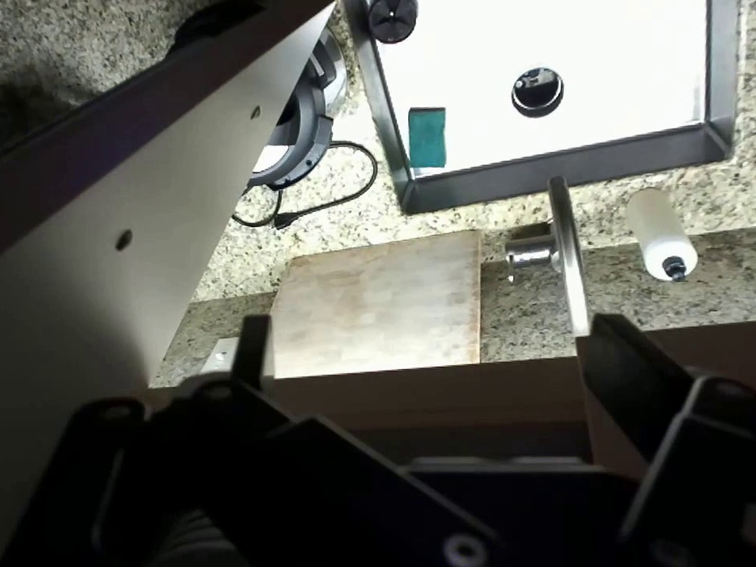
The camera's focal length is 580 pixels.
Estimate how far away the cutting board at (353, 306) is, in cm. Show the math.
Physical size ~ 37.3 cm
Opposite edges: (271, 313), (478, 296)
Size in pixels = sqrt((478 - 271)**2 + (313 - 296)**2) = 208 px
Distance from the camera = focal length * physical size / size in pixels = 580 * 37.3 / 208 = 104.0 cm
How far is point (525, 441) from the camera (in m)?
0.368
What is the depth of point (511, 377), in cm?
41.8
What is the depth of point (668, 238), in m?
0.830
